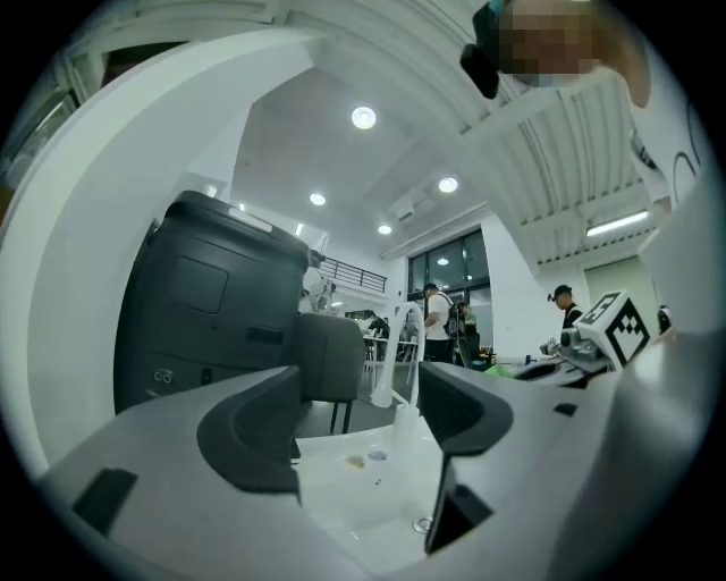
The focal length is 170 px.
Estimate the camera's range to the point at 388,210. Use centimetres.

It's 553 centimetres away.

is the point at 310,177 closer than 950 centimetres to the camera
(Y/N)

Y

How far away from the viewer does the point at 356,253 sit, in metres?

Looks like 7.30 metres.

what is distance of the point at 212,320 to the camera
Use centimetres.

The point at 212,320 sits about 36 centimetres away.

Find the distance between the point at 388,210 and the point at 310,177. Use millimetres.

2749 millimetres

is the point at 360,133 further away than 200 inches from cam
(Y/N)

N

